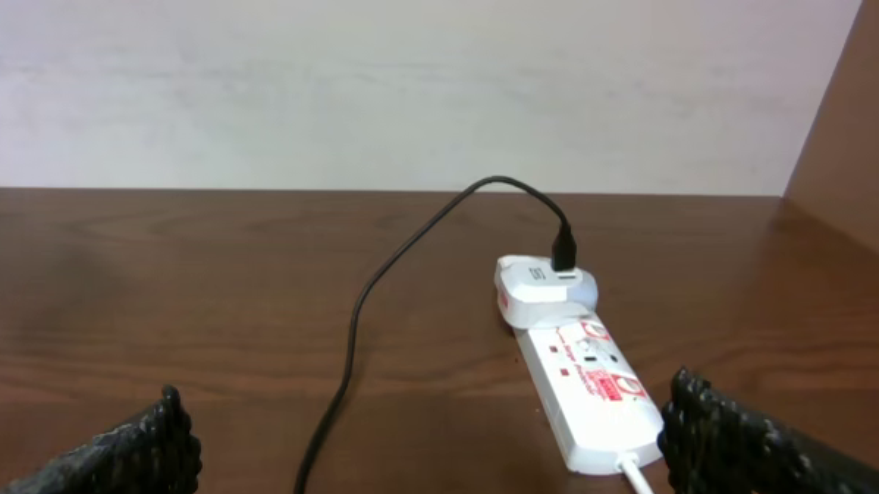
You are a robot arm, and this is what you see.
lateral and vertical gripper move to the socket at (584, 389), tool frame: right by 0.103 metres, down by 0.123 metres
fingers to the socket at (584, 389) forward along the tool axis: 0.164 metres
